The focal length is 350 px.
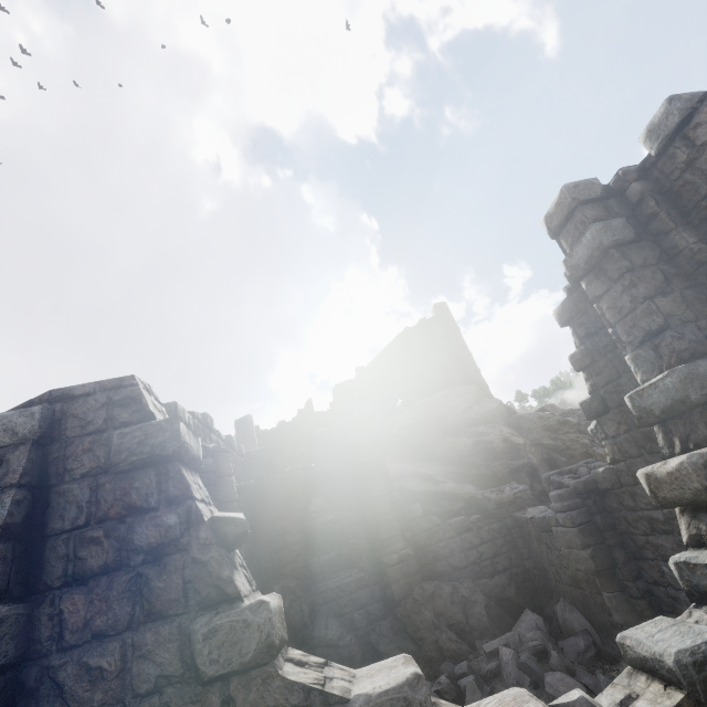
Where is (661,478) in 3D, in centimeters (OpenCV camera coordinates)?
(365, 149, 420)

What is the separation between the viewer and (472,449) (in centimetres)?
1852

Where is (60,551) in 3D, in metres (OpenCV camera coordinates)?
(-2.77, 1.87, 3.34)

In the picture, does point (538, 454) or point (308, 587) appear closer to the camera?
point (308, 587)

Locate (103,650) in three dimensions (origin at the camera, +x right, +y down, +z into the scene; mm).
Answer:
(-2133, 2529, 3014)

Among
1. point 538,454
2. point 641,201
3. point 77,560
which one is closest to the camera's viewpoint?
point 77,560

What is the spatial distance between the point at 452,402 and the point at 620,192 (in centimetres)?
1891

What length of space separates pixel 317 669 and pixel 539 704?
6.60ft

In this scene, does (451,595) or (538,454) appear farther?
(538,454)

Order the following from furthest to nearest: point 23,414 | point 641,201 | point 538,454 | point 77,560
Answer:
point 538,454 > point 641,201 > point 23,414 > point 77,560

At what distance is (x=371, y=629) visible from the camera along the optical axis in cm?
1117

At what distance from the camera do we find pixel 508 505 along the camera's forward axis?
12.7m

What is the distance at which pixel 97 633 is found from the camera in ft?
10.1

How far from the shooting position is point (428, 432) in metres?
20.5

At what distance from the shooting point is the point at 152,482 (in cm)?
366

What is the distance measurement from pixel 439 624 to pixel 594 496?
18.8 feet

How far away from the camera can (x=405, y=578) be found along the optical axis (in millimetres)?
11203

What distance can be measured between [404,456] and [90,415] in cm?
1800

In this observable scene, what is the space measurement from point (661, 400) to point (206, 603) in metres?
5.65

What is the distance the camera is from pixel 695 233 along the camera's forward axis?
5027 mm

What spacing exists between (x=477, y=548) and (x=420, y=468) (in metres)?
5.53

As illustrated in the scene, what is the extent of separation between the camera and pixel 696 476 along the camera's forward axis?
3811mm

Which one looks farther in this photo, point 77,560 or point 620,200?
point 620,200
